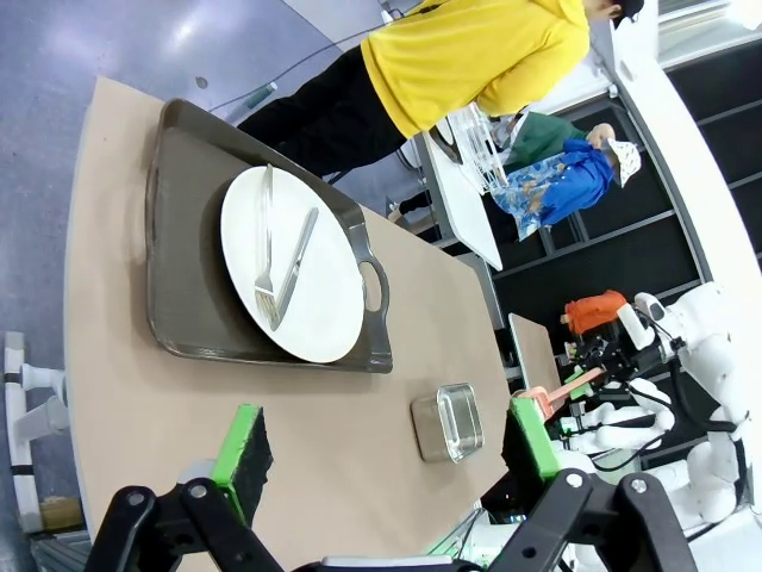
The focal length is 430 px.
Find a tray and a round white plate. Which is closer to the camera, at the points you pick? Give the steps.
Tray: pixel (199, 321), depth: about 38.5 cm
Round white plate: pixel (318, 330), depth: about 51.9 cm
Comparison: 38.5 < 51.9
Closer to the camera: tray
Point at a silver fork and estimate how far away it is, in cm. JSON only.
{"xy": [263, 285], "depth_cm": 46.2}
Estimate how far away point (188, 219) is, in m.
0.41
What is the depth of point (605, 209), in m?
3.97
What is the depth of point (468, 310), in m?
1.13
